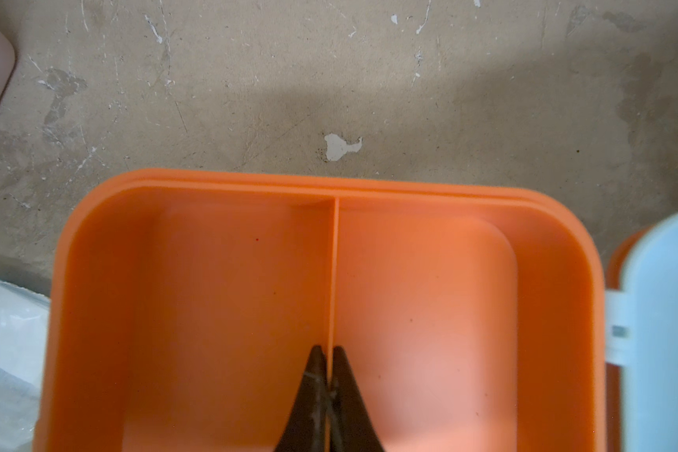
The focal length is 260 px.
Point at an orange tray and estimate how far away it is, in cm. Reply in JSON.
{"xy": [217, 307], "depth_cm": 9.8}
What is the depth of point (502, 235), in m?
0.10
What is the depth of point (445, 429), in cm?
9.9
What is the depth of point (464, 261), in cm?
10.0
